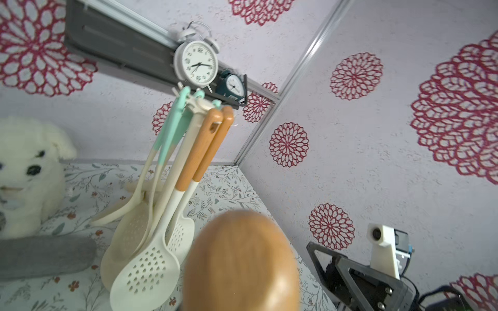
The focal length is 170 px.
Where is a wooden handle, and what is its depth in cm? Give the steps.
Position in the image: (208, 130)
Edge pixels: (179, 190), (218, 110)
Apparent size = √((218 - 179)² + (190 - 110)²) = 89 px
True size ≈ 12.6 cm
Depth = focal length · true size / apparent size = 170 · 12.6 / 89 = 24.1 cm
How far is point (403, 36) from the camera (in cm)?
57.2
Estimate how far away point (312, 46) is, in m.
0.75
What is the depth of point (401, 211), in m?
0.57
